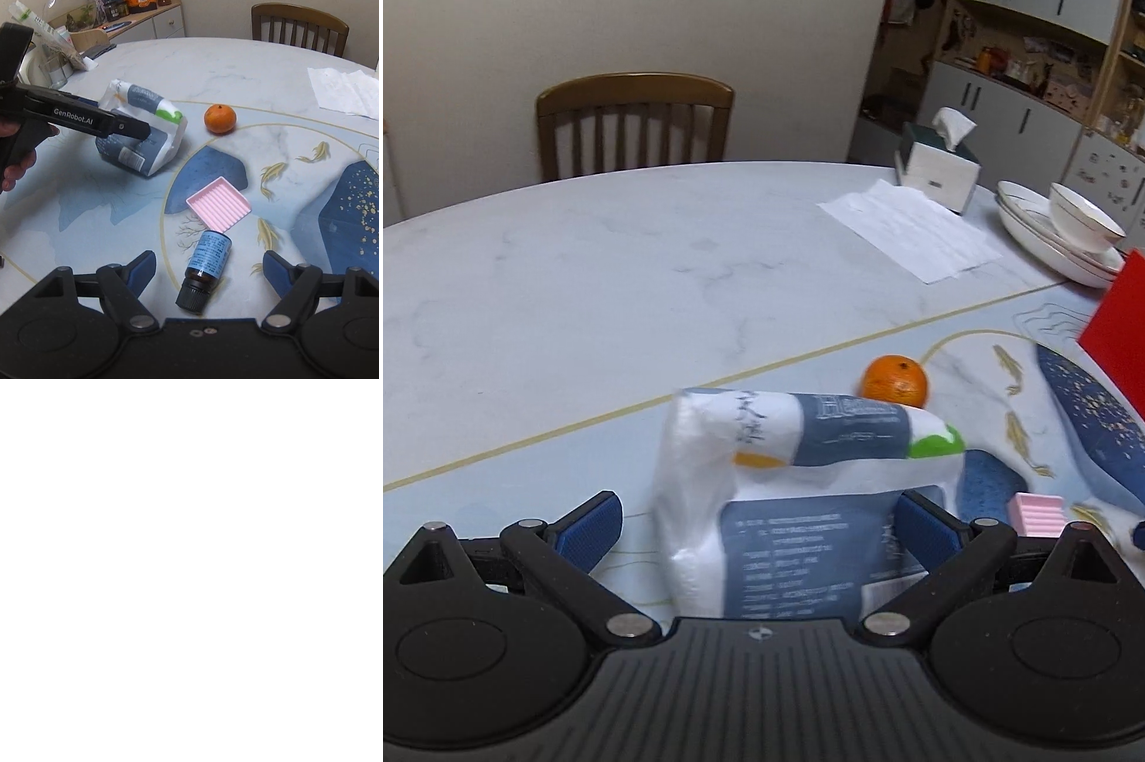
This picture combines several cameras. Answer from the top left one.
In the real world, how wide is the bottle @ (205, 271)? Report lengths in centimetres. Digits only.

2.5

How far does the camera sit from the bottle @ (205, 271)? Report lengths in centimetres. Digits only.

15.7

